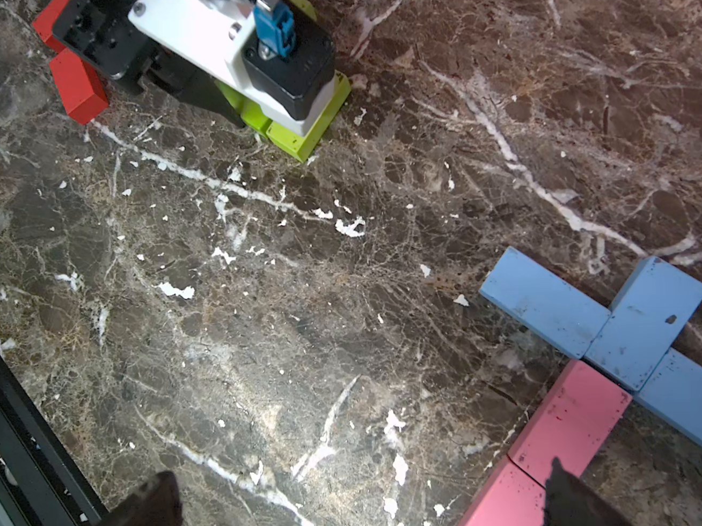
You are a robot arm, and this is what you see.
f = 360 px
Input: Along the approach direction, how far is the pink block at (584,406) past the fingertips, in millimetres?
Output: ~76 mm
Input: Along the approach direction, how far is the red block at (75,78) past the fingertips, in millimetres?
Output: ~282 mm
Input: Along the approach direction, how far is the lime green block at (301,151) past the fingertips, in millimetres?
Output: ~196 mm
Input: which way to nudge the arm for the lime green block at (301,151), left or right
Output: left
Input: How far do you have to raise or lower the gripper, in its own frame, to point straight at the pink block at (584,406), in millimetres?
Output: down: 46 mm
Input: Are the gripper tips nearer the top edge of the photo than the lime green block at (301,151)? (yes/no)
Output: no
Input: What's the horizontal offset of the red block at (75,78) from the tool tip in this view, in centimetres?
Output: left: 24.3 cm
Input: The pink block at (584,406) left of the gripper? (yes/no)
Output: no
